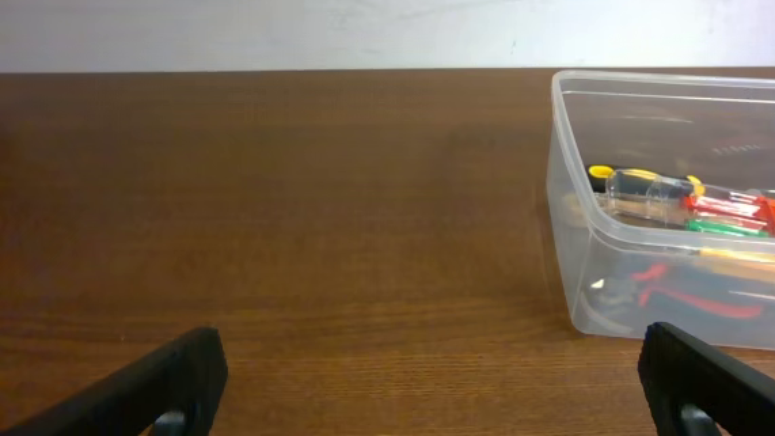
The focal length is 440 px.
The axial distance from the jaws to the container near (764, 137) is 27.3cm.
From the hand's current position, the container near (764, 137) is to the right.
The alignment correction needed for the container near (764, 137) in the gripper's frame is 27.1cm to the right and 4.5cm down.
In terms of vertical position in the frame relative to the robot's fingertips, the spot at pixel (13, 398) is further down.
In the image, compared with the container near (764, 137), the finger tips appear lower.
